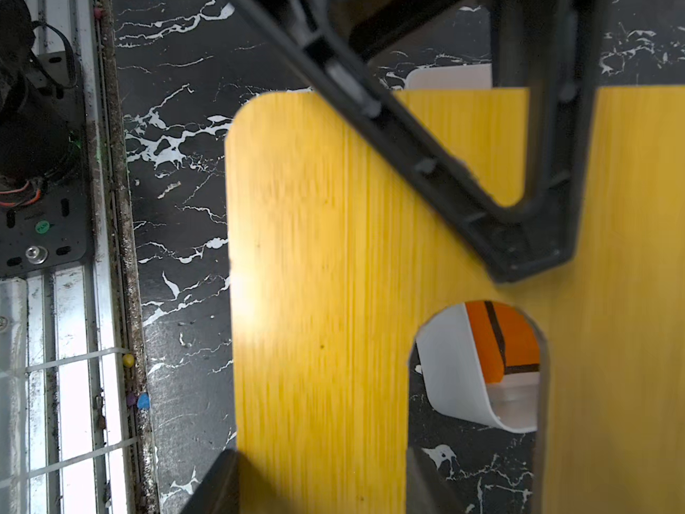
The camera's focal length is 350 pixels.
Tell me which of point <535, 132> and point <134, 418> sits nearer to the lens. point <535, 132>
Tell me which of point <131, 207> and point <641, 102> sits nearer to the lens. point <641, 102>
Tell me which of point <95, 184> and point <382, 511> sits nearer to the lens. point <382, 511>
